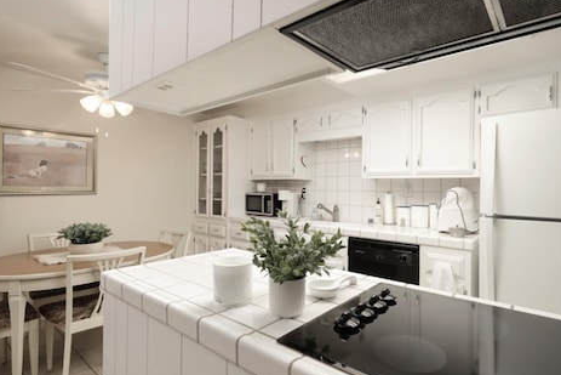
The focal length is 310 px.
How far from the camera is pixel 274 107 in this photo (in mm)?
3807

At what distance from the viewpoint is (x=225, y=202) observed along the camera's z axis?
146 inches

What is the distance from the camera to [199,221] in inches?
163

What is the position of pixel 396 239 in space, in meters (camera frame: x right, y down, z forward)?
(0.87, 0.39, 2.25)

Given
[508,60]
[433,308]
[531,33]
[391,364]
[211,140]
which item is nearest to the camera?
[391,364]

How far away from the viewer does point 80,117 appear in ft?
11.1

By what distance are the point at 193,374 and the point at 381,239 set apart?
1.80 m

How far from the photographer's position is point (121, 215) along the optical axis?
12.1 ft

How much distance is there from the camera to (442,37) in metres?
0.82

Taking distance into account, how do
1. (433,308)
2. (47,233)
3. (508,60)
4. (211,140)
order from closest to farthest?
(433,308)
(508,60)
(47,233)
(211,140)

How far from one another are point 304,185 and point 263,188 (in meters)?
0.53

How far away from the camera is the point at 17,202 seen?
306cm

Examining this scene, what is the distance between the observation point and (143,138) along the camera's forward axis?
3.85 metres

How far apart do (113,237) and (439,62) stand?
355 cm

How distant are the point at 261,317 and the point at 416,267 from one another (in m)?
1.67

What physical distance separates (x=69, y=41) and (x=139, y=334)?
2.37m

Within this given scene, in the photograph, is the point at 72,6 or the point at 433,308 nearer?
the point at 433,308

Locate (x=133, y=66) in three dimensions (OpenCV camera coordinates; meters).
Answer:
(-0.54, -0.45, 1.23)

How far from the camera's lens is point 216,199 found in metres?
3.92

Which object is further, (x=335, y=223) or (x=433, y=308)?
(x=335, y=223)

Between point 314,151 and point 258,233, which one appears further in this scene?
point 314,151

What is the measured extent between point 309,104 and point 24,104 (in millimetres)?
2689

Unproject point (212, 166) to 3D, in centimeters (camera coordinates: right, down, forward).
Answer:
(-82, -25, 396)
